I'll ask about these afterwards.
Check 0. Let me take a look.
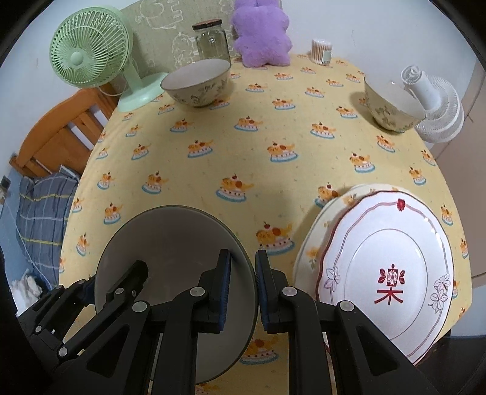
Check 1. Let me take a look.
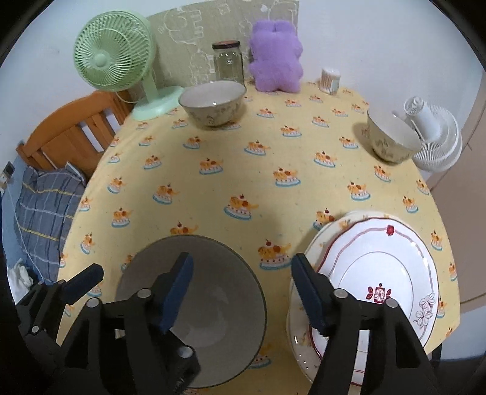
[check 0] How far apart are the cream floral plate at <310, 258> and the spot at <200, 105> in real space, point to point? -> around 29.0 cm
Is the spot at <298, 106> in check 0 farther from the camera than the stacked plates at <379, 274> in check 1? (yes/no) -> yes
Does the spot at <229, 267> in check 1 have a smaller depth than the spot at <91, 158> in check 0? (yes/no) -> yes
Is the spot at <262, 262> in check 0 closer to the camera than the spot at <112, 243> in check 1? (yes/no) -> yes
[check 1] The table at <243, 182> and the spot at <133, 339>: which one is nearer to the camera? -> the spot at <133, 339>
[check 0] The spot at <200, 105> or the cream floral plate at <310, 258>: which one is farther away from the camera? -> the spot at <200, 105>
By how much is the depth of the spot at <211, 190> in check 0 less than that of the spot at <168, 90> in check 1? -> 21.1 cm
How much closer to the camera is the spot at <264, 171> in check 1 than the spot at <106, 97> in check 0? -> 13.7 cm
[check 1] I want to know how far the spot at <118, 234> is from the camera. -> around 23.4 cm
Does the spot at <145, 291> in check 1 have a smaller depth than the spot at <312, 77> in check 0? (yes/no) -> yes
